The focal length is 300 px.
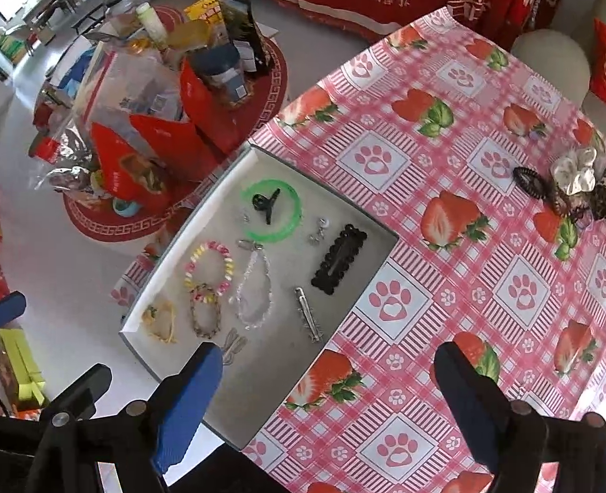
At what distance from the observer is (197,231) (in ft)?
1.195

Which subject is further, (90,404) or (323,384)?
(323,384)

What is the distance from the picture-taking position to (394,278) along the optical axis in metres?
0.326

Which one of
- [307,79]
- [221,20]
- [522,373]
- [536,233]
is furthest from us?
[307,79]

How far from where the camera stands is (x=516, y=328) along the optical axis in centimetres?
28.7

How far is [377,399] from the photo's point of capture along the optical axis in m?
0.293

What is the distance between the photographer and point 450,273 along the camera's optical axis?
1.040 feet

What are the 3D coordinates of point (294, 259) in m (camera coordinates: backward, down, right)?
(-0.341, 0.014, -0.010)

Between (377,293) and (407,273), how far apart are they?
0.042m

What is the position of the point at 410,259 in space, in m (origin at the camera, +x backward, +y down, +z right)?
(-0.329, 0.014, 0.124)

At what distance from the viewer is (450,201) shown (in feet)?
1.115

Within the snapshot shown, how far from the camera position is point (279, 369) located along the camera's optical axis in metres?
0.311

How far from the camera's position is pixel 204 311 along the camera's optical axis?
0.337 m

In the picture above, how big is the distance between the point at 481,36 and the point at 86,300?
154.1 cm

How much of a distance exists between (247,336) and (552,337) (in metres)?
0.392

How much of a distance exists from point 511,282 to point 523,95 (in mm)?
354

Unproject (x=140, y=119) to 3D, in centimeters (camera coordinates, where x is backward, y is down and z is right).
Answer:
(-45.9, -23.8, -30.4)

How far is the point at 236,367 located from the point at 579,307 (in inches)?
18.37

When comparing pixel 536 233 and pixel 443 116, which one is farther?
pixel 443 116

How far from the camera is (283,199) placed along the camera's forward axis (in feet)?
1.167

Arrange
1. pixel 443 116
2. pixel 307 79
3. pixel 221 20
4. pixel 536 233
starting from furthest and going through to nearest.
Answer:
pixel 307 79 > pixel 221 20 > pixel 443 116 > pixel 536 233

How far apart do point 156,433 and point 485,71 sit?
0.614 meters

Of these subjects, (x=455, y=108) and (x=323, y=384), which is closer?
(x=323, y=384)
